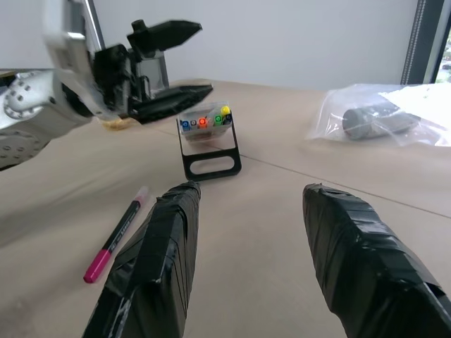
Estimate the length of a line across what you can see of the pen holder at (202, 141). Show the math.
Physical span ≈ 8.0 cm
Opposite edges: (180, 146), (235, 136)
Apparent span = √((235 - 180)² + (146 - 136)²) = 56 px
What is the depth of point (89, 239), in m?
0.297
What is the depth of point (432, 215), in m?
0.273
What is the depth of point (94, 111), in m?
0.259
